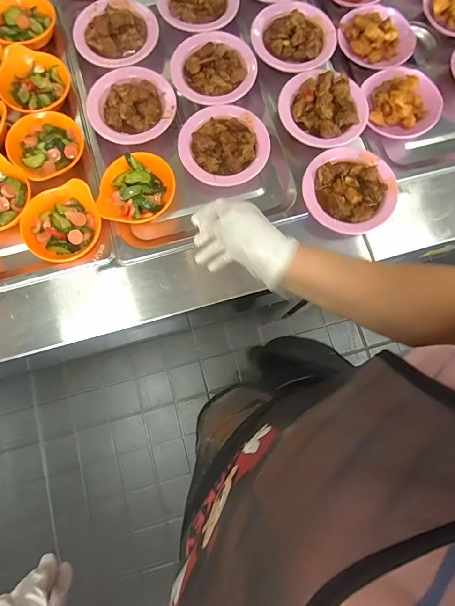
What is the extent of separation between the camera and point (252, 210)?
40.9cm

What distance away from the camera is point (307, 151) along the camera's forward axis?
23.60 inches

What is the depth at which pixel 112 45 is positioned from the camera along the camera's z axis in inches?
23.62

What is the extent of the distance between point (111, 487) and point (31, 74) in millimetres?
1152

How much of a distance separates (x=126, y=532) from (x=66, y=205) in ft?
3.486

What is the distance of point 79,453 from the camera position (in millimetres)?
1219

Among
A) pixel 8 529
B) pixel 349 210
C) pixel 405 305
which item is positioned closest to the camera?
pixel 405 305

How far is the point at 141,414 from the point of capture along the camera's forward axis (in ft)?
4.074

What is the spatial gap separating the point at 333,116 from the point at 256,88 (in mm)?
148

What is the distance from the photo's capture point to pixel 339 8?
65.8 cm

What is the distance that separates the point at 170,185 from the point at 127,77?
0.200 metres

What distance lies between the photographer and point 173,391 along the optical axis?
4.181 feet

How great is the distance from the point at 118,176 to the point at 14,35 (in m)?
0.324

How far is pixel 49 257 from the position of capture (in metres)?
0.551

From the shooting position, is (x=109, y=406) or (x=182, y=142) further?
(x=109, y=406)

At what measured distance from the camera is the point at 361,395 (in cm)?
23.2

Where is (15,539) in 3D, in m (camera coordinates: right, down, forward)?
(-0.647, 0.722, 1.123)

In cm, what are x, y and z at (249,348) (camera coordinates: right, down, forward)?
(8.0, 16.1, 132.1)

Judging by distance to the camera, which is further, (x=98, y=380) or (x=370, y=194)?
(x=98, y=380)

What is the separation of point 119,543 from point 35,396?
0.541 m

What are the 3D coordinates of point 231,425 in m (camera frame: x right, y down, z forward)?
(0.005, 0.136, 0.414)

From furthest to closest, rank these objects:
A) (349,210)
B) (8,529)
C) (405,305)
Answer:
(8,529), (349,210), (405,305)

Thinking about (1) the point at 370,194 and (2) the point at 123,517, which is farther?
(2) the point at 123,517
